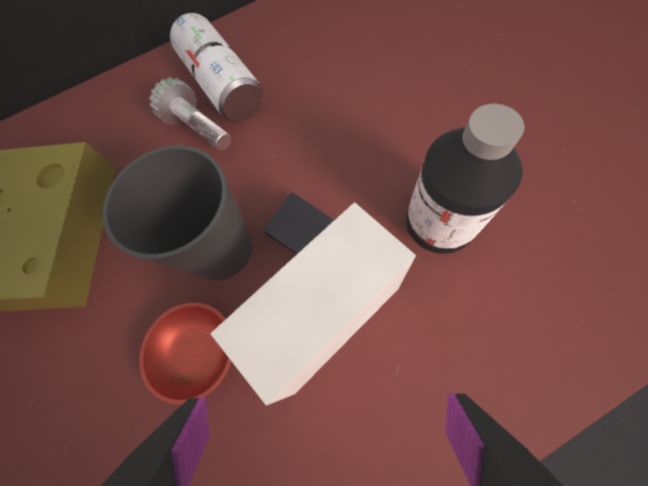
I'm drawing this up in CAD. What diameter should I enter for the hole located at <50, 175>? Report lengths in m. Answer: 0.03 m
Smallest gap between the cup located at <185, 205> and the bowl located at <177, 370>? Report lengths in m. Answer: 0.02 m
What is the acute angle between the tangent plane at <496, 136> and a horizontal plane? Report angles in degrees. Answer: 0 deg
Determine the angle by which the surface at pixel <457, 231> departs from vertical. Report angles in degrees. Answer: 0 deg
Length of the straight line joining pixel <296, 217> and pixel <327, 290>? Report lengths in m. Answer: 0.13 m
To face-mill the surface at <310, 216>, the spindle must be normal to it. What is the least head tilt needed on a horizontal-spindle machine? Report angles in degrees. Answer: 79 deg
